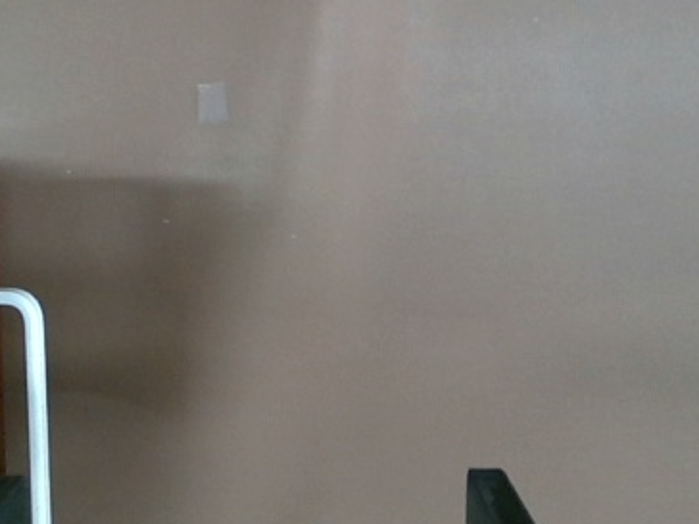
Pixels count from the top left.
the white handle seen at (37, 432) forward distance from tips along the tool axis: 25 centimeters
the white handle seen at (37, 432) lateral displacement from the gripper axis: left by 14 centimeters
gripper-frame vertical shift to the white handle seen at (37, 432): down by 12 centimeters
